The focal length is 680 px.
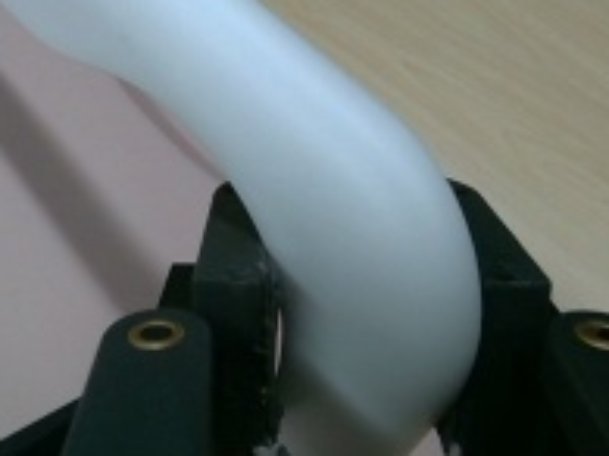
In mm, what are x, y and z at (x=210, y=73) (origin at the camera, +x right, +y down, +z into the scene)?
(-11, -18, 80)

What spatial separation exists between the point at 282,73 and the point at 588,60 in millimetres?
354

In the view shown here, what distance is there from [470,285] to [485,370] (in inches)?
0.42

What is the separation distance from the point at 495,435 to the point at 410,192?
0.031 metres

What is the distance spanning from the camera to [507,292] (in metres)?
0.077

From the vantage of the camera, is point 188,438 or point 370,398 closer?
point 188,438

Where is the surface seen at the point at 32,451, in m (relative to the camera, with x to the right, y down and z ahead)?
(-0.026, 0.022, 0.066)

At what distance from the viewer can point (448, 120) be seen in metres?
0.373

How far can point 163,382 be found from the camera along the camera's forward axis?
0.212 ft

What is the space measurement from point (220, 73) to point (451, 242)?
0.108 ft

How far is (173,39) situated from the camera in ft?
0.266

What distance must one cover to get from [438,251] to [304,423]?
0.032 meters

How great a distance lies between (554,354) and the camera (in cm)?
7.1

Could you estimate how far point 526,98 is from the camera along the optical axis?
0.375 meters

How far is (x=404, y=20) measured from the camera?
0.407 meters

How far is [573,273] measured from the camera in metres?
0.328

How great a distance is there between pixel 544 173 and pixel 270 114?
305mm

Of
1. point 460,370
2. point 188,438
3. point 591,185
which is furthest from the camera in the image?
point 591,185

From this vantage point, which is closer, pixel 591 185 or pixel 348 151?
pixel 348 151

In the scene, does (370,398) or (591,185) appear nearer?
(370,398)

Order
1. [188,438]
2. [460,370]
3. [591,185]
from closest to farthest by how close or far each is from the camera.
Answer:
[188,438] < [460,370] < [591,185]

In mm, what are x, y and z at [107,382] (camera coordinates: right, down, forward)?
(-19, 14, 64)

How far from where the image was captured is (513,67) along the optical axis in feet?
1.264
